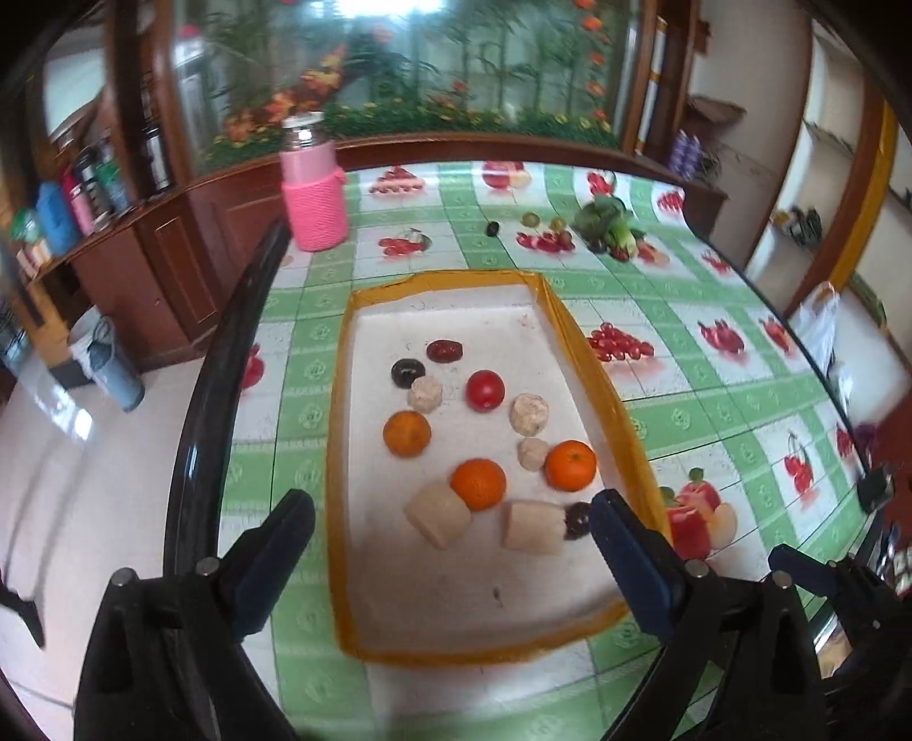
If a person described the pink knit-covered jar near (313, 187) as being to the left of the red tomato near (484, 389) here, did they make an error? no
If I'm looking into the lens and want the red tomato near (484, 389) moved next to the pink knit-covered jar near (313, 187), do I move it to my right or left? right
